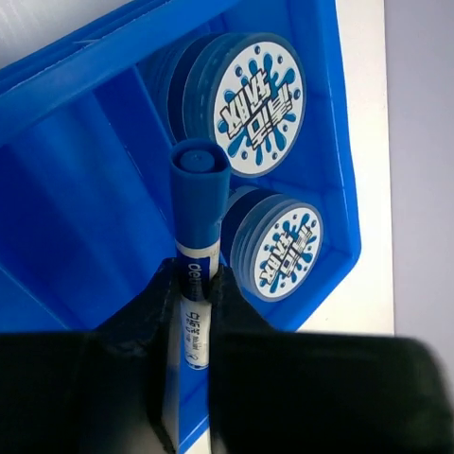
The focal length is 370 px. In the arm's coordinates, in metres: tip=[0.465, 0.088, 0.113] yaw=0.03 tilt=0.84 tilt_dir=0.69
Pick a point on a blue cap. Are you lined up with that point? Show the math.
Blue cap: at (198, 202)
Going straight down, the gripper lands at: (100, 212)
Gap right in the image ≈ -0.024 m (measured parallel to the ground, though from here the point appears right of the landing spot)
Gap up in the image ≈ 0.042 m
Image right, in the arm's axes = (cos(yaw), sin(yaw)) = (cos(0.03), sin(0.03)) = (1.000, 0.030)
Image up, in the arm's axes = (-sin(yaw), cos(yaw)) = (-0.030, 1.000)
Move = gap right * image right + gap up * image up = -0.024 * (1.000, 0.030) + 0.042 * (-0.030, 1.000) = (-0.025, 0.041) m
Goal = tip + move = (0.465, 0.088) + (-0.025, 0.041) = (0.440, 0.129) m
Length of the move = sqrt((-0.025)^2 + 0.041^2) = 0.048 m
Lined up (within 0.02 m)? 0.048 >= 0.02, so no
